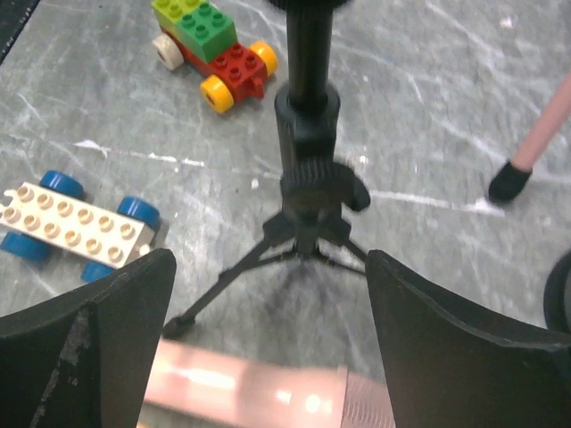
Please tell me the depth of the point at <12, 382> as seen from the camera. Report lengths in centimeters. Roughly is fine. It's about 6 centimeters away.
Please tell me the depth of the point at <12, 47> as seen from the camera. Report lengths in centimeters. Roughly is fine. It's about 35 centimeters away.
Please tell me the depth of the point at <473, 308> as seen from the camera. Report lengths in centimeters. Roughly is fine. It's about 9 centimeters away.
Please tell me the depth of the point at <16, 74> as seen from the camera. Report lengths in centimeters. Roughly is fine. It's about 34 centimeters away.
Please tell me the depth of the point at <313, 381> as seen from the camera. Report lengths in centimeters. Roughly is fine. It's about 20 centimeters away.
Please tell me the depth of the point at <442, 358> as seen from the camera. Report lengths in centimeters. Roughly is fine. It's about 8 centimeters away.
